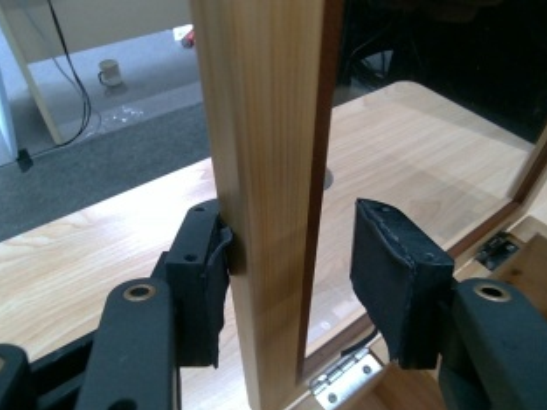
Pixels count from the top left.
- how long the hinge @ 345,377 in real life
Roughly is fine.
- Maybe 4 cm.
